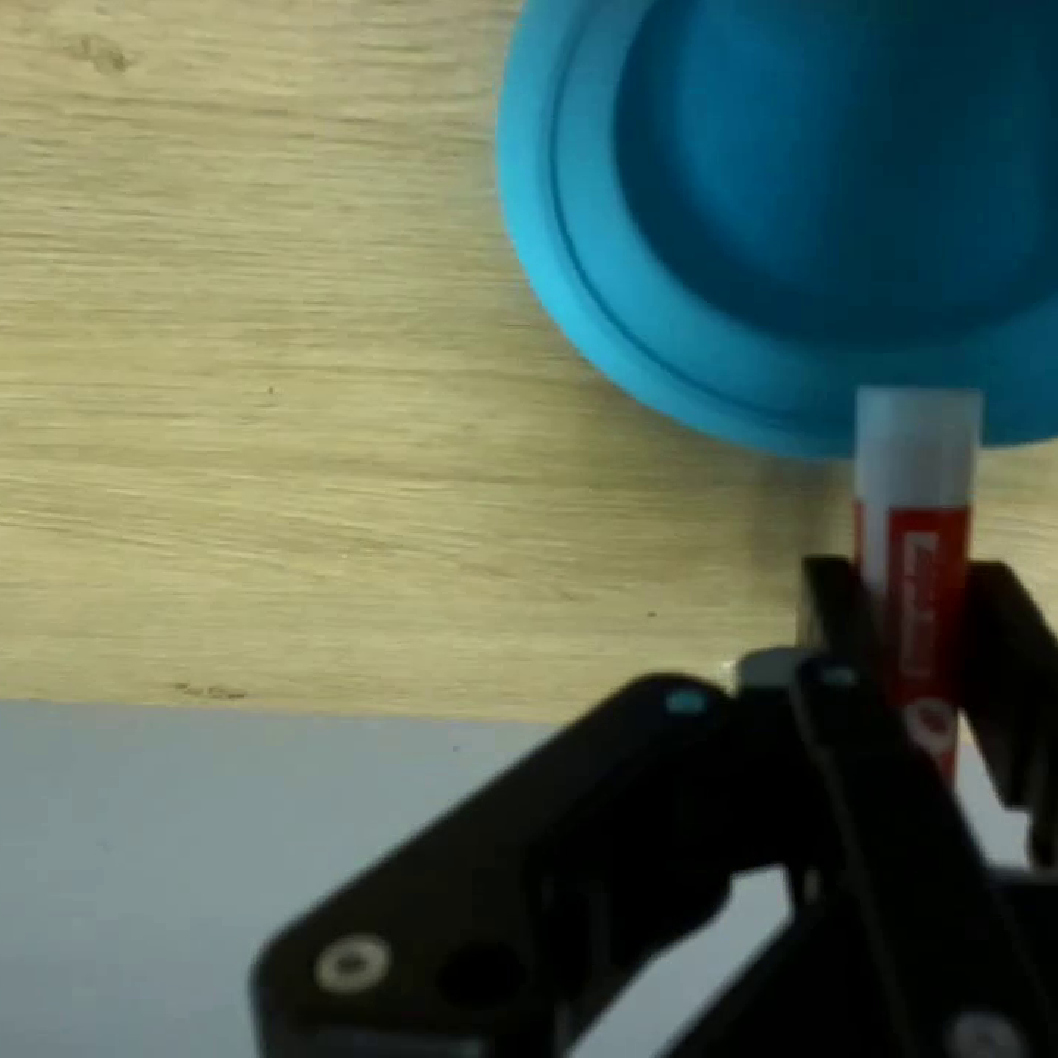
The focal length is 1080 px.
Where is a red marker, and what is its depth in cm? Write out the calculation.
Position in the image: (922, 423)
Endpoints: (863, 582), (966, 585)
Size in pixels = √((966 − 863)² + (585 − 582)²) = 103 px
Real size ≈ 1.5 cm
Distance = focal length × real size / size in pixels = 1080 × 1.5 / 103 = 15.7 cm
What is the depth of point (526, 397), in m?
0.27
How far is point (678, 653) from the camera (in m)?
0.37
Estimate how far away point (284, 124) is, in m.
0.21
